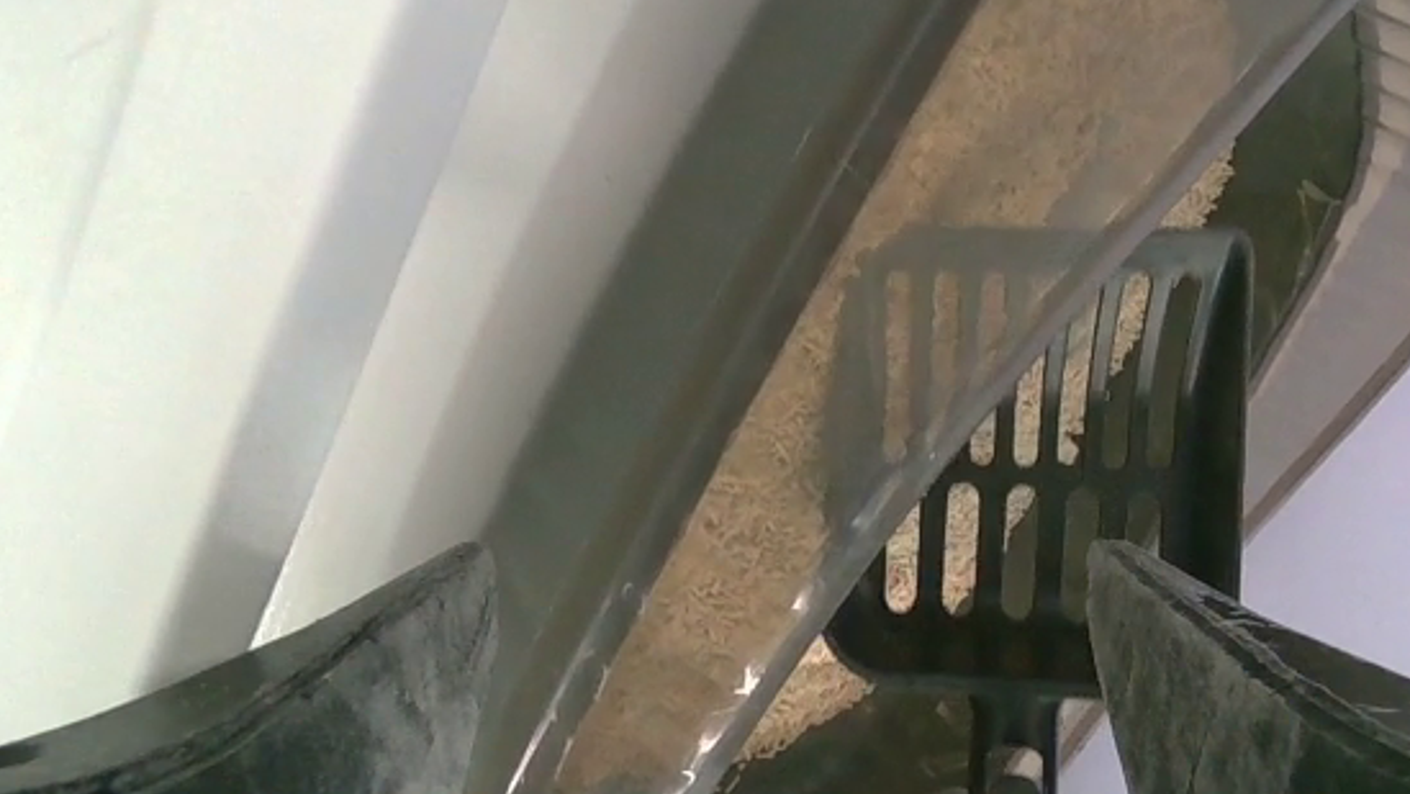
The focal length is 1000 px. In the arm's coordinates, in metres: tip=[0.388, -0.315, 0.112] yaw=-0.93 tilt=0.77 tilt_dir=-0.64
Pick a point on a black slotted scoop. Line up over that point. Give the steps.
Black slotted scoop: at (1113, 440)
Where the gripper would land: (474, 324)
Gap right in the image ≈ 0.112 m
Gap up in the image ≈ -0.042 m
Image right, in the arm's axes = (cos(yaw), sin(yaw)) = (cos(-0.93), sin(-0.93)) = (0.598, -0.802)
Image up, in the arm's axes = (-sin(yaw), cos(yaw)) = (0.802, 0.598)
Move = gap right × image right + gap up × image up = 0.112 × (0.598, -0.802) + (-0.042) × (0.802, 0.598) = (0.033, -0.115) m
New position = tip + move = (0.388, -0.315) + (0.033, -0.115) = (0.421, -0.430) m
Length of the move = √(0.033² + (-0.115)²) = 0.120 m
Lined up to begin with (within 0.02 m)? 0.120 ≥ 0.02, so no
